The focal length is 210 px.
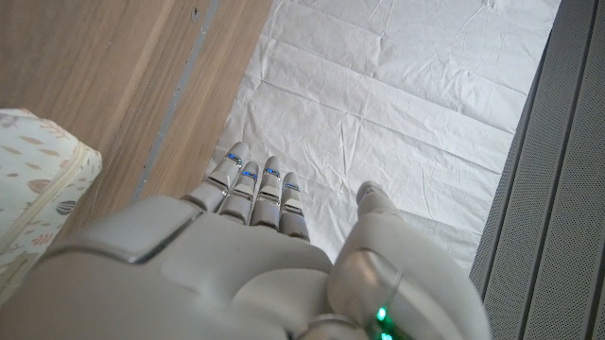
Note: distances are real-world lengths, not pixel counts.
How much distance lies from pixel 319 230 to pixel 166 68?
0.458m

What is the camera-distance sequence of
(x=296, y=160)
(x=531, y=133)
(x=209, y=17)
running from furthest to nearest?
(x=531, y=133) > (x=296, y=160) > (x=209, y=17)

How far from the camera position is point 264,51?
0.565 m

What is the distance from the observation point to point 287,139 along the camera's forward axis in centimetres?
55.9

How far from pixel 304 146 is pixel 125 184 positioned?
0.396 m

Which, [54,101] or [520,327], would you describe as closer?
[54,101]

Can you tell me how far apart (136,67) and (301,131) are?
15.82 inches

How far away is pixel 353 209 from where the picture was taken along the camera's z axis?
581 millimetres

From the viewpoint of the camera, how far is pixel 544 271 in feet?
3.268

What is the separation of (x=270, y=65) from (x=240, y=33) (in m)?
0.144

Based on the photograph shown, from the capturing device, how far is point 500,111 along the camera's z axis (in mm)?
651

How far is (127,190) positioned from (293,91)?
43.9cm

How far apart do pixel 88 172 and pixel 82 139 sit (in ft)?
0.094

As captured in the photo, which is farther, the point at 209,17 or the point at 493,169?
the point at 493,169

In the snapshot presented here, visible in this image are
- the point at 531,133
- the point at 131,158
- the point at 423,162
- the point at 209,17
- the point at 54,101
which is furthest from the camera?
the point at 531,133

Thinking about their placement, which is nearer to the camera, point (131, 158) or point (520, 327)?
point (131, 158)

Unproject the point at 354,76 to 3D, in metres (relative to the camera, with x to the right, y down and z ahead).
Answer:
(0.157, -0.260, 0.594)

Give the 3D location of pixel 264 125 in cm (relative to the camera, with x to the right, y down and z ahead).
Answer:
(-9.1, -12.2, 55.4)

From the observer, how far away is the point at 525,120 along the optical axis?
1.309 m

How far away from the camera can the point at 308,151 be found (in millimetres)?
565

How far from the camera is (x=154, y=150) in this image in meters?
0.279

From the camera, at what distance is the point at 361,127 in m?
0.594

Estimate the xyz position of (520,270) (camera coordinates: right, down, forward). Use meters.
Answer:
(1.146, 0.457, 1.082)
